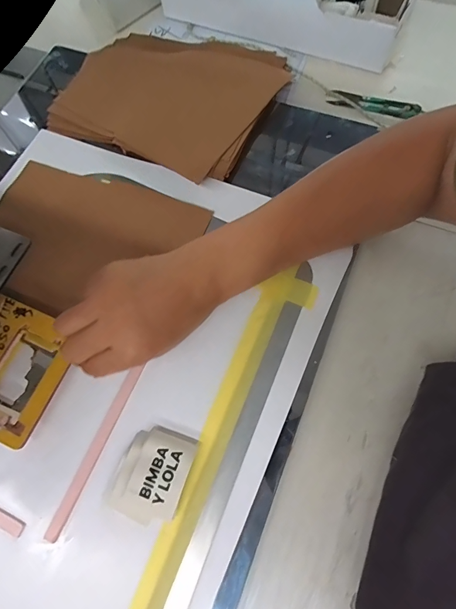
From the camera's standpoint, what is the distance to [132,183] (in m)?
0.39

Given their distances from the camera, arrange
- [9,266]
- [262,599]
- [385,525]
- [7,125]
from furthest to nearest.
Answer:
1. [7,125]
2. [9,266]
3. [262,599]
4. [385,525]

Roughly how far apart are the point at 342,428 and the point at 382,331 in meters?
0.10

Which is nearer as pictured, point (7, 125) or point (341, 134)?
point (341, 134)

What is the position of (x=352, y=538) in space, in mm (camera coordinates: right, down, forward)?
(98, 184, 281)

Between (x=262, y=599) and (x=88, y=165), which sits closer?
(x=262, y=599)

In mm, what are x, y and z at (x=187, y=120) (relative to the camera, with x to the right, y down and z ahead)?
(-49, -219, 427)

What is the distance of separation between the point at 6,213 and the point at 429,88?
1.654 feet

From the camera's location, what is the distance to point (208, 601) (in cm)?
26.2

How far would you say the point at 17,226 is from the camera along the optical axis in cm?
36.9

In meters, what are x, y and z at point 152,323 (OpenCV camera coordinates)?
(-0.054, 0.014, 0.256)

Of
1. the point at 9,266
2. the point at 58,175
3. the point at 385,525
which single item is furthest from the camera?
the point at 58,175

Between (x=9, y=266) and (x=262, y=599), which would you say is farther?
(x=9, y=266)

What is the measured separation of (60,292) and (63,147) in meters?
0.18

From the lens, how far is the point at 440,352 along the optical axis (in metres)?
0.32

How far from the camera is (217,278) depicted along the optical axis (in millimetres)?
283

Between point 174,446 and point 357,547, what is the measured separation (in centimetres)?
16.2

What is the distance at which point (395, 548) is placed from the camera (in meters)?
0.22

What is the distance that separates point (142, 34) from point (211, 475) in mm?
570

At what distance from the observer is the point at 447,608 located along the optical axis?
168 millimetres

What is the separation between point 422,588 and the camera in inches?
7.37

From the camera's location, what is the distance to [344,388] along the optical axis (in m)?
0.32

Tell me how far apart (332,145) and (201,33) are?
0.26 meters
